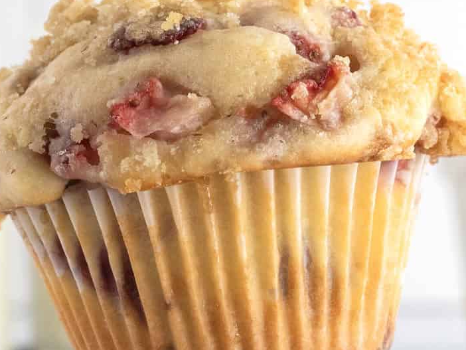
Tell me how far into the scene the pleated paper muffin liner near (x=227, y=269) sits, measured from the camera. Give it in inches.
~15.8 inches.
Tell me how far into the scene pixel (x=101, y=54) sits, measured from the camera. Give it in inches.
~15.5 inches.
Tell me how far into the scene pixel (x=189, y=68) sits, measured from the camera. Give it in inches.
~15.1 inches.
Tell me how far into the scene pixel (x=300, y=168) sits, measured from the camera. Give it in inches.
~15.5 inches.
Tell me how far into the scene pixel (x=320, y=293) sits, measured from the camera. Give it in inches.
~16.0 inches.
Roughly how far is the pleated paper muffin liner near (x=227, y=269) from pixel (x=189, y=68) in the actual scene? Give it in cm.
~3.6 centimetres.
